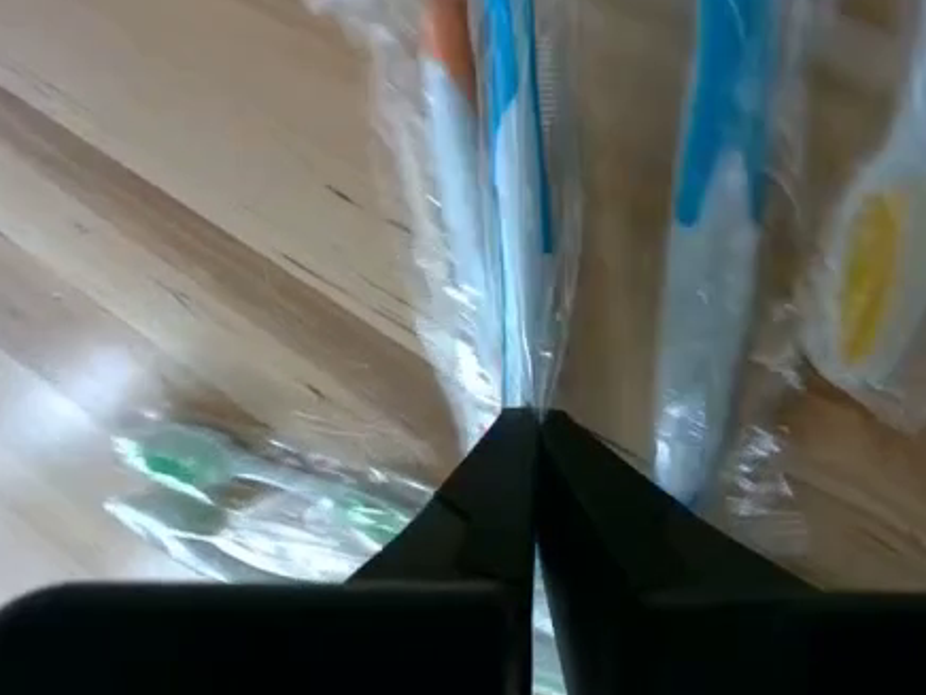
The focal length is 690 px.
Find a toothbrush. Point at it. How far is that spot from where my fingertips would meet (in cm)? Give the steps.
Where the fingertips would meet: at (535, 456), depth ≈ 11.0 cm
Toothbrush: at (718, 183), depth ≈ 10.6 cm
Ahead = object depth - fingertip depth = 10.6 - 11.0 = -0.4 cm
Right of the fingertips ≈ 2.8 cm
Down from the fingertips ≈ -4.3 cm
Distance = √(ahead² + right² + down²) = √((-0.4)² + 2.8² + (-4.3)²) = 5.1 cm
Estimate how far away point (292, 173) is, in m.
0.146
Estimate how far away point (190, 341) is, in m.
0.179
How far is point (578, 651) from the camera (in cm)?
7.8
